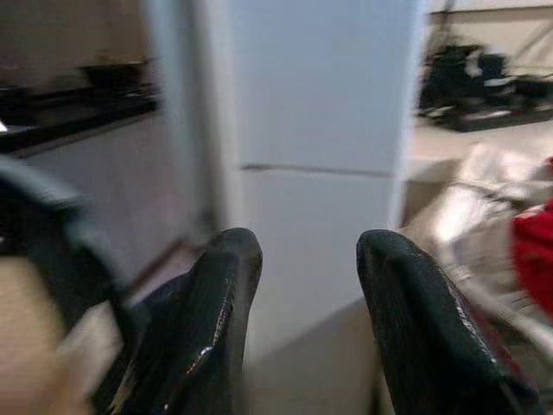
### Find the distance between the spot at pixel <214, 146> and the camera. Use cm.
About 27.2 cm.

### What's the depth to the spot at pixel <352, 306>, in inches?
About 12.7 in.

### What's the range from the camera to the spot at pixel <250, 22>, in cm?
About 23.5 cm.

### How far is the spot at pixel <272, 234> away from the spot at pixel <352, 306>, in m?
About 0.100 m.

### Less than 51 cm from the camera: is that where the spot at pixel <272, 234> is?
Yes.

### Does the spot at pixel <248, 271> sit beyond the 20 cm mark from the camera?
No.

